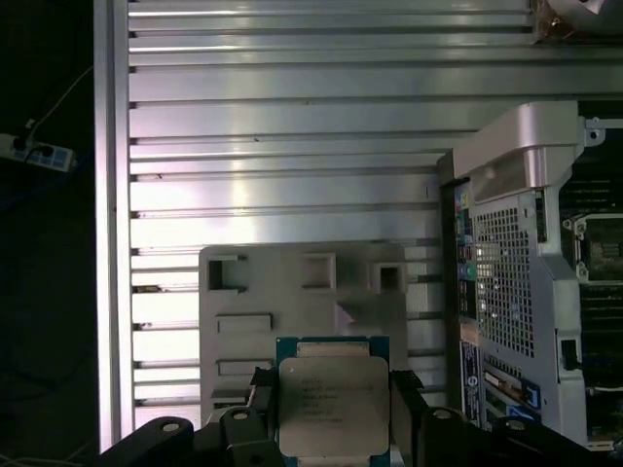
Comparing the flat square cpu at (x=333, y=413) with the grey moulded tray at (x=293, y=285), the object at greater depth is the grey moulded tray.
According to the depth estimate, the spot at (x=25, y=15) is one hundred twenty-three centimetres from the camera.
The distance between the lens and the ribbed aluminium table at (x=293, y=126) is forty-two centimetres.
